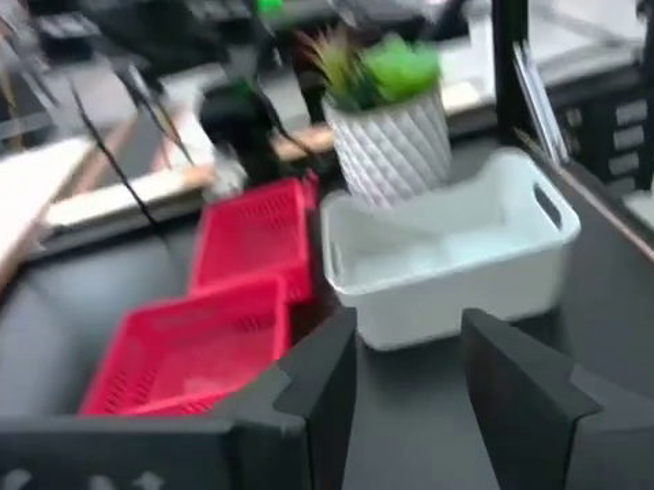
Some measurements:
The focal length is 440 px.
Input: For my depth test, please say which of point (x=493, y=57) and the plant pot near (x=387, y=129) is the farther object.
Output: point (x=493, y=57)
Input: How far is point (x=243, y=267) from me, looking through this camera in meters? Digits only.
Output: 0.505
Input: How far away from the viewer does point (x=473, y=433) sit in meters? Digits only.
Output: 0.297
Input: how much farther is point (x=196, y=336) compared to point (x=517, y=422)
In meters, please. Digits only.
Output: 0.357
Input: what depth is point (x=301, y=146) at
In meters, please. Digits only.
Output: 0.654
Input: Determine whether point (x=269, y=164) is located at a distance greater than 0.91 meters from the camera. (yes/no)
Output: no
